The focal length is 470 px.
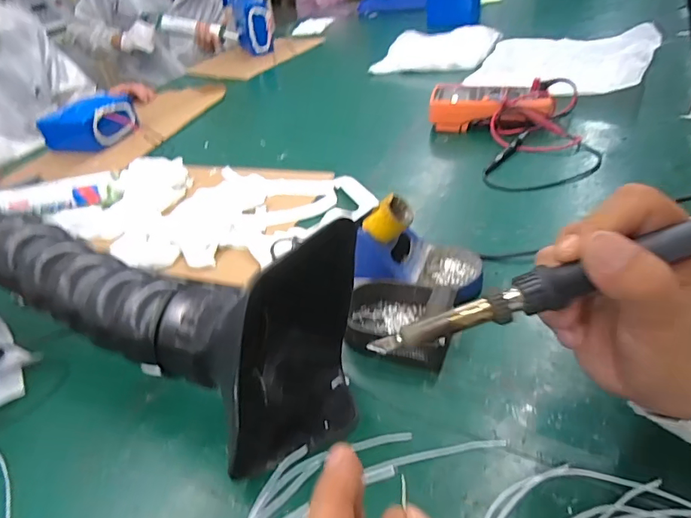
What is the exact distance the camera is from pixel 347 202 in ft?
2.012

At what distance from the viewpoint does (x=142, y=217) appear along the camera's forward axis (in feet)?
2.126

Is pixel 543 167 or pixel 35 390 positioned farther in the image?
pixel 543 167

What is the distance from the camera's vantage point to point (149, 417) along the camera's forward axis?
1.291 ft

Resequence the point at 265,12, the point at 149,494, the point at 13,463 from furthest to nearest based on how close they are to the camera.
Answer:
the point at 265,12, the point at 13,463, the point at 149,494

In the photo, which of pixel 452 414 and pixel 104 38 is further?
pixel 104 38

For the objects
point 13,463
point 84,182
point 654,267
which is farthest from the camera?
point 84,182

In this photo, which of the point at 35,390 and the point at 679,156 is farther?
the point at 679,156

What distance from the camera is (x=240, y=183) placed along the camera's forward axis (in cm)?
69.3

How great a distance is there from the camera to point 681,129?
26.74 inches

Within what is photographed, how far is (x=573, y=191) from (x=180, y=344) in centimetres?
49.9

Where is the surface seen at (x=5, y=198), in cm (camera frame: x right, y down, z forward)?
(-52.1, -9.3, 68.7)

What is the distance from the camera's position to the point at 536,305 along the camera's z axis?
23.0 centimetres

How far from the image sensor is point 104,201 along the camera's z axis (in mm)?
678

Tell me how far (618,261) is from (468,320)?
6.8 cm

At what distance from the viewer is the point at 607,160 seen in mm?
643

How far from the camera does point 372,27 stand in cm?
153.0

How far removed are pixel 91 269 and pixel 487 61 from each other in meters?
0.846

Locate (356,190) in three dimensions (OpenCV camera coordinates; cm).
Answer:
(1.4, -9.3, 64.1)

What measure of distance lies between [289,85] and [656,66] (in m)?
0.818

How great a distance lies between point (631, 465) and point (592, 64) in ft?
2.665

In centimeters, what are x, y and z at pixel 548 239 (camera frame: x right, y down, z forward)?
(21.6, -2.1, 52.0)

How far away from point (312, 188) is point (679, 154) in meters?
0.475
